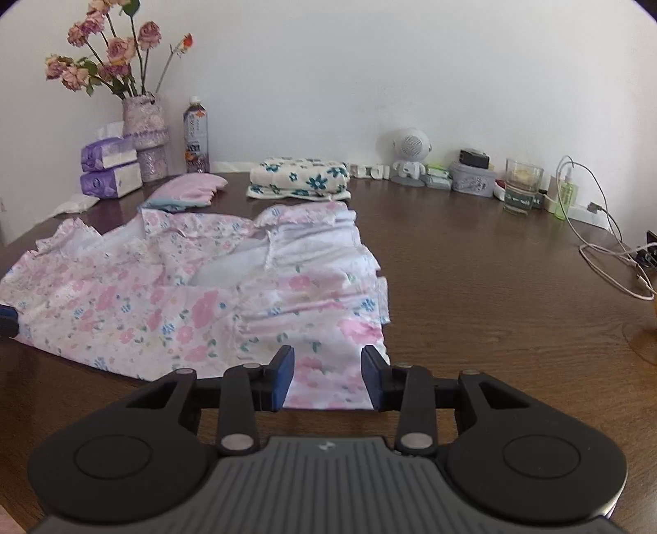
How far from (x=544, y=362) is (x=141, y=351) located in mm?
311

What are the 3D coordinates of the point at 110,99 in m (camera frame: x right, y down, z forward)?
(-0.684, -0.559, 0.657)

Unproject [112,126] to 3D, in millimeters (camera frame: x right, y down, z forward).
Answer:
(-509, -357, 525)

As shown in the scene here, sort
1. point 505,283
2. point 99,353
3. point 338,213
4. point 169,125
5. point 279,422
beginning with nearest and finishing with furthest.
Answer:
point 279,422
point 99,353
point 505,283
point 338,213
point 169,125

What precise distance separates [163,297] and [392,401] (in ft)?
0.681

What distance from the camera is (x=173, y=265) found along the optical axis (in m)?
0.276

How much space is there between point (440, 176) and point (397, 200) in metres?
0.185

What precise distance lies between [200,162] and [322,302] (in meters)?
0.661

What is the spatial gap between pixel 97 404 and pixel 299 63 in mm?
756

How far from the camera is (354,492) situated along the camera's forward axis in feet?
0.133

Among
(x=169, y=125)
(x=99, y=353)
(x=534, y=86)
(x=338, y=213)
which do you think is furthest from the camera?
(x=169, y=125)

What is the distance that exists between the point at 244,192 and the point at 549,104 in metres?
0.795

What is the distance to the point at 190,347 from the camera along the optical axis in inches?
7.76

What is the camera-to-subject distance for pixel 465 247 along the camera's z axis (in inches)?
14.87

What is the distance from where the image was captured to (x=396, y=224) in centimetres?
43.6

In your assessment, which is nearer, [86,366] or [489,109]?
[86,366]

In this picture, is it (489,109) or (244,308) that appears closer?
(244,308)

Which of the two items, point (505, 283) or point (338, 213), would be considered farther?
point (338, 213)

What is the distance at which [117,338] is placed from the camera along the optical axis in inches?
7.72

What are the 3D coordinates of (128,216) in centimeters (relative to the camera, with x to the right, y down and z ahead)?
(-35.6, -10.8, 45.5)

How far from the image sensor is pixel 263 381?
0.094 m

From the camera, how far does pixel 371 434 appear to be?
15.4 centimetres

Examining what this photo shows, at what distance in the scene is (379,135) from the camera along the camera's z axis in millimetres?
680
